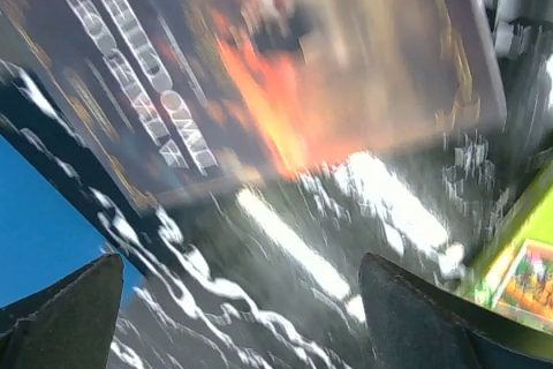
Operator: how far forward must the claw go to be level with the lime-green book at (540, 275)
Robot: around 0.02 m
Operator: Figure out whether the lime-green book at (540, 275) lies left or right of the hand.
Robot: right
